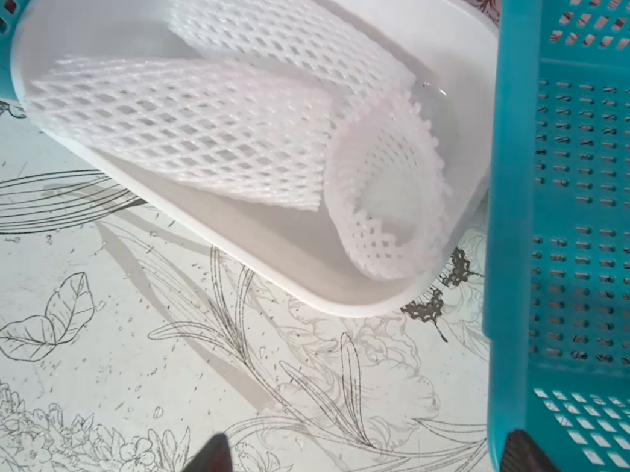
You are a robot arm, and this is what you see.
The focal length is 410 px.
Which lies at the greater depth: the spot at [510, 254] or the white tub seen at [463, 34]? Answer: white tub seen at [463, 34]
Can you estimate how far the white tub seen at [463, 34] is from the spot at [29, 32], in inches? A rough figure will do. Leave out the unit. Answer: 9
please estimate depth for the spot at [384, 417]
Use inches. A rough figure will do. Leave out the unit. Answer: 10
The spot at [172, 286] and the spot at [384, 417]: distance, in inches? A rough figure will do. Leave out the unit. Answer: 6
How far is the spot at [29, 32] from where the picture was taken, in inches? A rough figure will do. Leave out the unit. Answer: 9
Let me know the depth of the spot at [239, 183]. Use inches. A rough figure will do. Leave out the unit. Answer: 9
